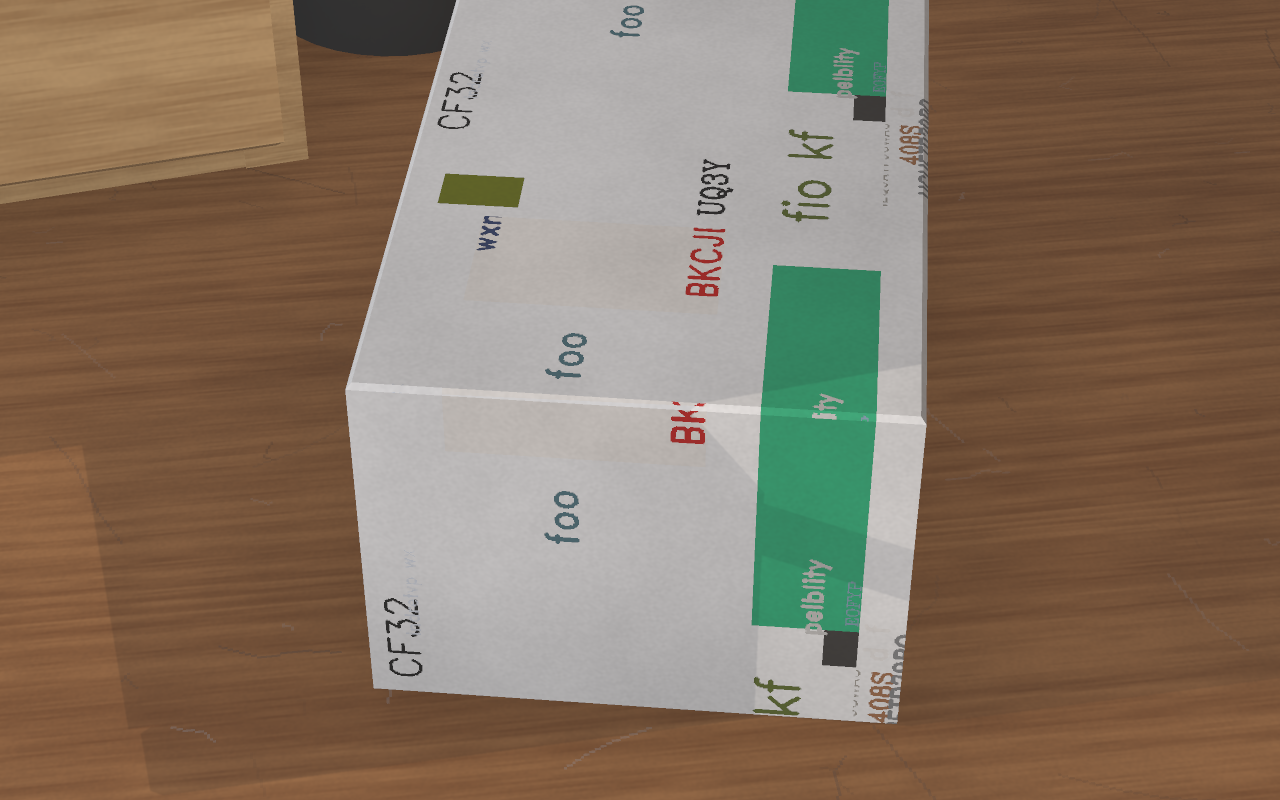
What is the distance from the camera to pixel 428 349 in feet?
1.18

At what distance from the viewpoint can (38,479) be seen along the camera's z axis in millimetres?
432

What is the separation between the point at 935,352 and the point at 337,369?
0.358 ft

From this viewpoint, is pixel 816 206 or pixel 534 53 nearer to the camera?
pixel 816 206

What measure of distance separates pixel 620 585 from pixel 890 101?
0.313ft

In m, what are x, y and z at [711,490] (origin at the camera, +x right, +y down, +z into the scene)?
(0.010, 0.013, 0.361)

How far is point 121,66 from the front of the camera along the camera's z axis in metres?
0.32

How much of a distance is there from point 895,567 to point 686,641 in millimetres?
35

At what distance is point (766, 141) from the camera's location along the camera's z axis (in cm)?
40.1

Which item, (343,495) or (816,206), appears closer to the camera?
(816,206)

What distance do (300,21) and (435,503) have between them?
20.2cm

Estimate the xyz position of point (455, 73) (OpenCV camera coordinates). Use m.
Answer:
(-0.031, -0.054, 0.417)

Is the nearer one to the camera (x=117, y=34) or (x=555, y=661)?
(x=117, y=34)

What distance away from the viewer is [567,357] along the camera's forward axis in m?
0.36

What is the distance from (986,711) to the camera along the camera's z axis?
391 mm

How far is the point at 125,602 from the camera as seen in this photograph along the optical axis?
40.9cm

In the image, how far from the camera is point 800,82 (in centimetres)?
41.5
